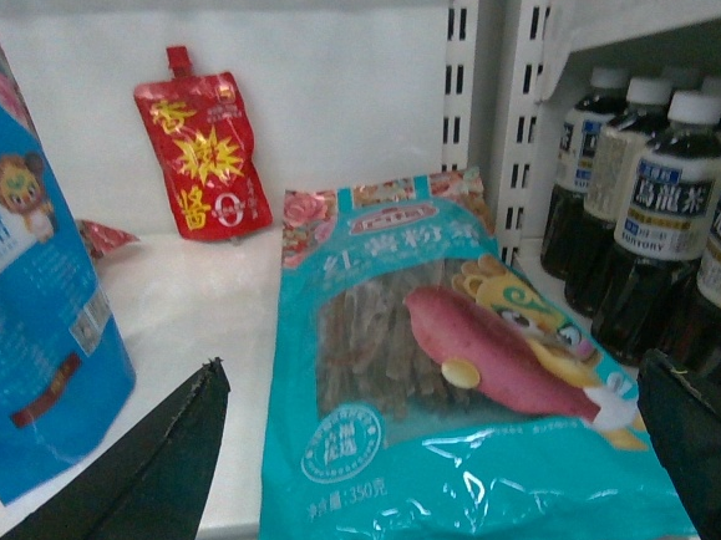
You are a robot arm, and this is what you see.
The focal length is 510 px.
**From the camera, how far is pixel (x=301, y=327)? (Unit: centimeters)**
34.3

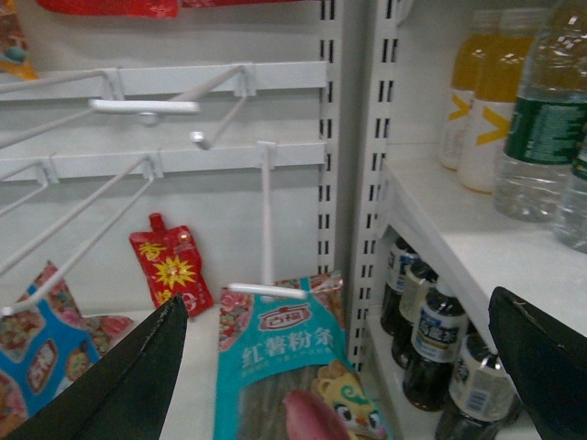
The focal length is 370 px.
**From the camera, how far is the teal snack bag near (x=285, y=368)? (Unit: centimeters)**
45.4

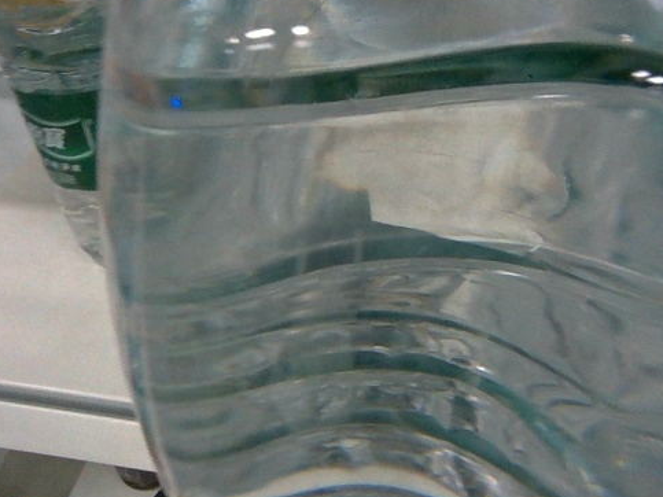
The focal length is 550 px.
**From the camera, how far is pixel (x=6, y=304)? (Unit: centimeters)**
31.4

